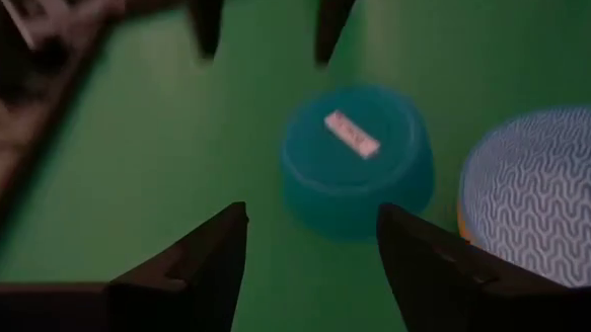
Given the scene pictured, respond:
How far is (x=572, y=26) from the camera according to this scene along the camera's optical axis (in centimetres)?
28.6

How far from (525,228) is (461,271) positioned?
4.68 inches

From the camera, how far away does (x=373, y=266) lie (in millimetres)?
215

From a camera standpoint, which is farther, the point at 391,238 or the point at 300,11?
the point at 300,11

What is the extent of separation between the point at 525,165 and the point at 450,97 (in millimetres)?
120

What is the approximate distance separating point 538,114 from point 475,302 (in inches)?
6.59

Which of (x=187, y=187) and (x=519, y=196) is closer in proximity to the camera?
(x=519, y=196)

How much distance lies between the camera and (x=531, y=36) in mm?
291

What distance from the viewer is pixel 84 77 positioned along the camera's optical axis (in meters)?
0.457

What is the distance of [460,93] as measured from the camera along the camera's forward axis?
0.276 meters

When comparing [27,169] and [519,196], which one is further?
[27,169]

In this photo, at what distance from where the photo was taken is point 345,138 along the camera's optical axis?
21.7 centimetres

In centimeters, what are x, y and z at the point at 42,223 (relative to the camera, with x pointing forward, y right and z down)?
(31.5, -24.9, 5.6)

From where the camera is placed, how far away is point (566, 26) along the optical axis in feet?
0.944

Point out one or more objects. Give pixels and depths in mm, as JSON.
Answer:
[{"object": "small blue bowl", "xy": [357, 160], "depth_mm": 206}]

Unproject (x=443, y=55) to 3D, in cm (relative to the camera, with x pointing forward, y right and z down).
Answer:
(30.6, 13.8, -10.3)

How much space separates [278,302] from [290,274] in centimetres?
1.9

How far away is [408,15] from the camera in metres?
0.351
